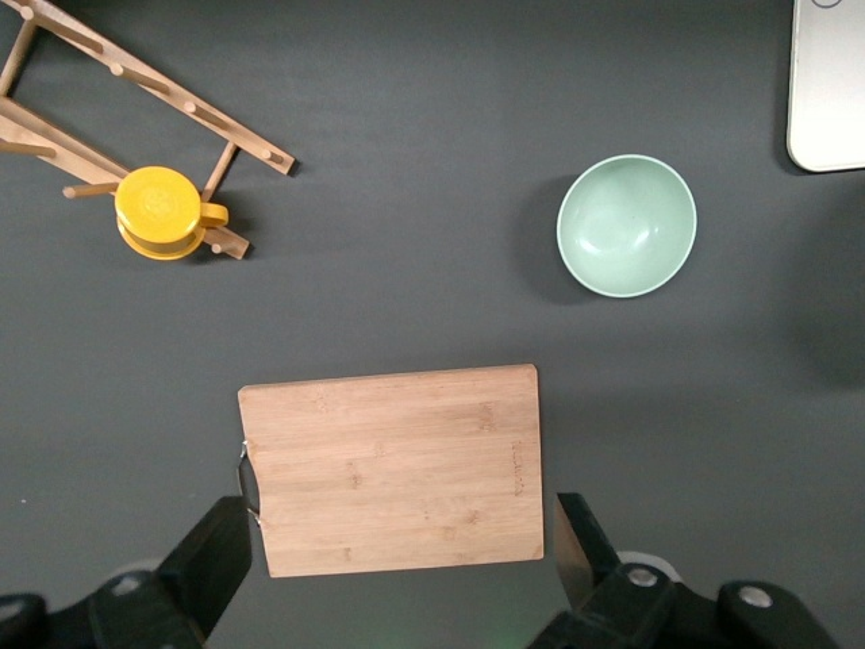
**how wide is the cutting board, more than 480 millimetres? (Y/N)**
N

